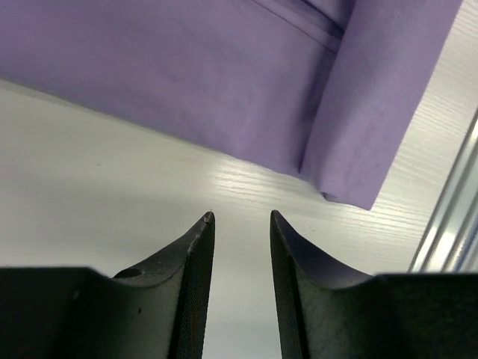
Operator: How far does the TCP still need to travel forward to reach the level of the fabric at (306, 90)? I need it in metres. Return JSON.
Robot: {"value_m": 0.098}
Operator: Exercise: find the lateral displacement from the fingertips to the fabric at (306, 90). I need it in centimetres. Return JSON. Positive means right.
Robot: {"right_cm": 4.6}
